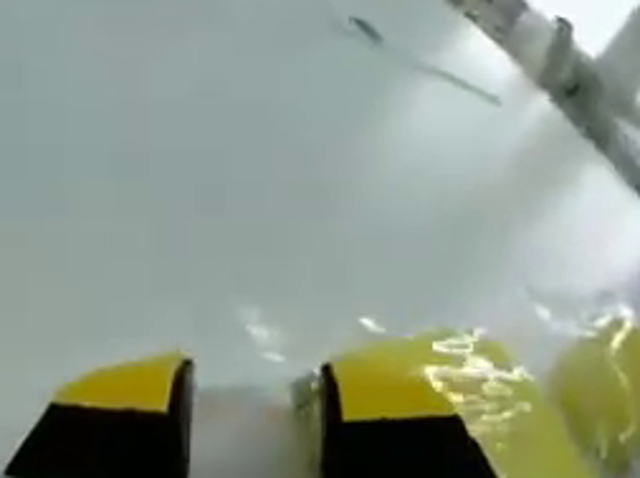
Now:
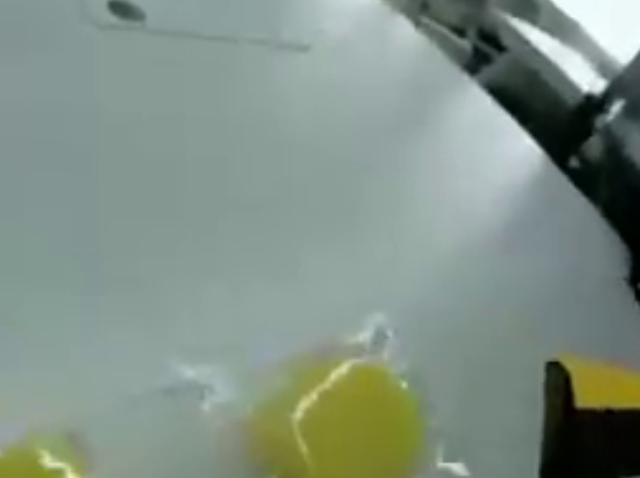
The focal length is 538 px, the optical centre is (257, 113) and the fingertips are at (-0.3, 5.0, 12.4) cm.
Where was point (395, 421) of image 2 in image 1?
out of view
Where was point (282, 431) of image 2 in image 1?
[599, 365]
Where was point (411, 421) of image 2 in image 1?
out of view
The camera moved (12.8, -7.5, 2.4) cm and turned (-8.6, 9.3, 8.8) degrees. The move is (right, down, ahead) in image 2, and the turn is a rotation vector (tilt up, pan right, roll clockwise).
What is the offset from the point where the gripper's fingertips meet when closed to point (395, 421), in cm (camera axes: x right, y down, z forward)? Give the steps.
Same point in image 1: out of view, so can't triangulate
Depth ~ 22.1 cm
Right of the camera ~ 6.6 cm
Down from the camera ~ 14.7 cm
From the fingertips = (right, down, depth) - fingertips = (6.6, 14.7, 22.1) - (-0.3, 5.0, 12.4) = (6.9, 9.7, 9.7) cm
Between the fingers? no
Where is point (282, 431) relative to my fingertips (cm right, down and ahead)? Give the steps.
Same point in image 1: (599, 365)
Lens distortion: too large to triangulate
Depth ~ 20.1 cm
Right of the camera ~ 1.0 cm
Down from the camera ~ 13.6 cm
From the fingertips = (right, down, depth) - fingertips = (1.0, 13.6, 20.1) - (-0.3, 5.0, 12.4) = (1.3, 8.6, 7.7) cm
Between the fingers? no
